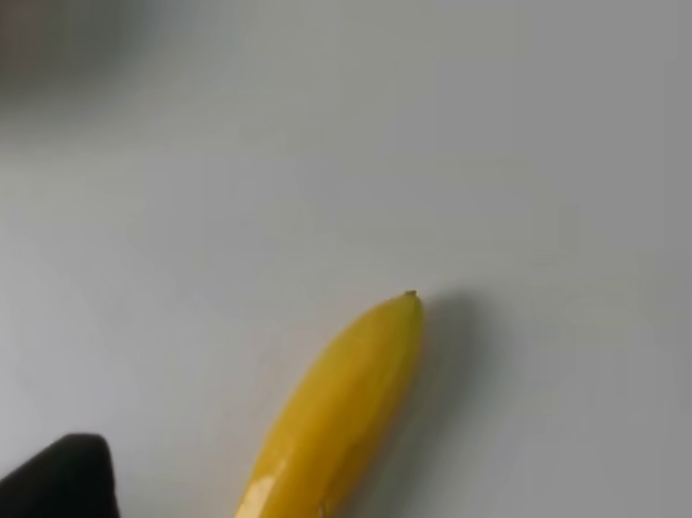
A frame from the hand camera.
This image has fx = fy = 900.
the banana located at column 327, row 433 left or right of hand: Left
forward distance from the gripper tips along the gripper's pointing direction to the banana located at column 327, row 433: 168 mm
